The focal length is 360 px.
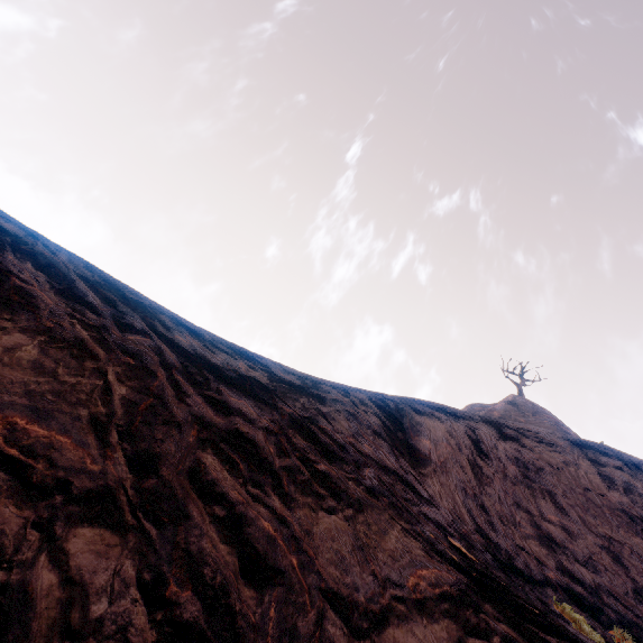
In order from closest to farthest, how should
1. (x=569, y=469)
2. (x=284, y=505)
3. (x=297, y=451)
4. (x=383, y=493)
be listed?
(x=284, y=505)
(x=297, y=451)
(x=383, y=493)
(x=569, y=469)

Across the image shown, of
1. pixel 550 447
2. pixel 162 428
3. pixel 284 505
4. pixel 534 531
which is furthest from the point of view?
pixel 550 447

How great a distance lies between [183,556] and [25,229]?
3.72 m

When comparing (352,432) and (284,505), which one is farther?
(352,432)

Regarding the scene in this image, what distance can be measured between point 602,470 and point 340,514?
35.7ft

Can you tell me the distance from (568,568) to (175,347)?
8295 millimetres

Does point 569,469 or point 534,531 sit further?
point 569,469

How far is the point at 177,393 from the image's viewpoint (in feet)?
10.1

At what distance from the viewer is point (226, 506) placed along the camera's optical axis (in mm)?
2398

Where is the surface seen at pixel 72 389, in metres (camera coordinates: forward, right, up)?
(2.25, -1.57, -0.43)

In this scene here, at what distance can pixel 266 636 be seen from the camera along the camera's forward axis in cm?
186

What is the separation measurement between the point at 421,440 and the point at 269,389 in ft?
13.0

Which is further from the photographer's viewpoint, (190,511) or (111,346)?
(111,346)

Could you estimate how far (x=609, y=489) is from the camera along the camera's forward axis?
962cm

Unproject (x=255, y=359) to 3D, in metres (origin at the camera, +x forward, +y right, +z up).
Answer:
(5.78, -1.07, -0.63)

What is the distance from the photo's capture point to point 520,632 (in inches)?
111

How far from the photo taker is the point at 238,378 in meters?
4.30

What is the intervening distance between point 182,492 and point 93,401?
2.69ft

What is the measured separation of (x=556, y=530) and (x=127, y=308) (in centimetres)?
938

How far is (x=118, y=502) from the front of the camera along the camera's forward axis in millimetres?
1878

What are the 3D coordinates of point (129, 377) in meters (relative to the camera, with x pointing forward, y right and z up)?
(2.77, -1.49, -0.44)

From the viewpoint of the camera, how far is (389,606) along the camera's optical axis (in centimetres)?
249

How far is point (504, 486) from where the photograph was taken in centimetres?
824
